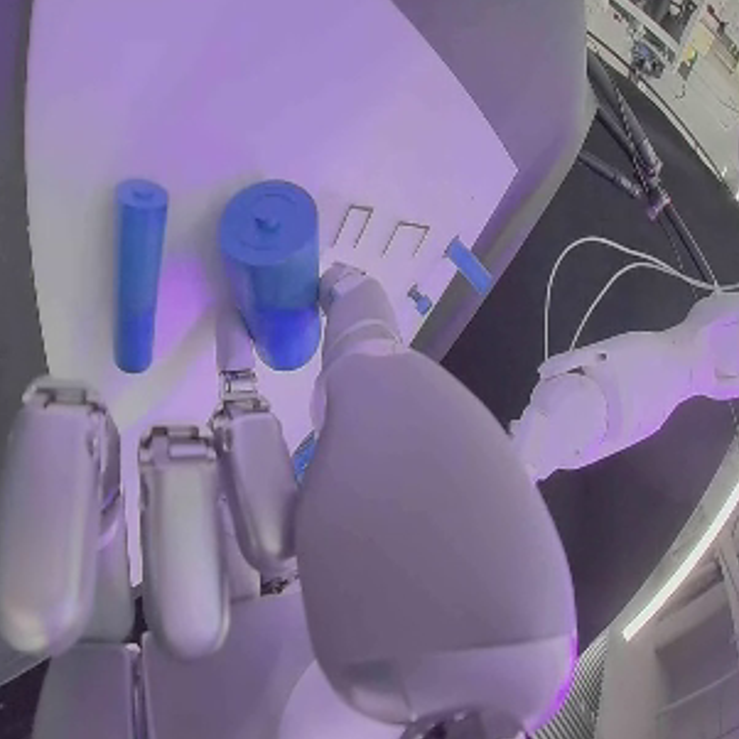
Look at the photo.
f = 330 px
Compute the norm of the vector from the thin blue peg located at <136, 271> to the board located at <224, 28>.
A. 58 mm
B. 242 mm
C. 150 mm
D. 93 mm
A.

What's the distance to the board located at <224, 28> from the camera position?
A. 229 mm
B. 150 mm
C. 64 mm
D. 98 mm
C.

Tell me which of the surface at <200, 256> and the thin blue peg located at <136, 271> is more distant from the lens.
A. the thin blue peg located at <136, 271>
B. the surface at <200, 256>
B.

What is the depth value of the surface at <467, 150>?
A. 209 mm
B. 406 mm
A.

quick q: the surface at <180, 354> under 61 mm from the cam?
A. No
B. Yes
A.

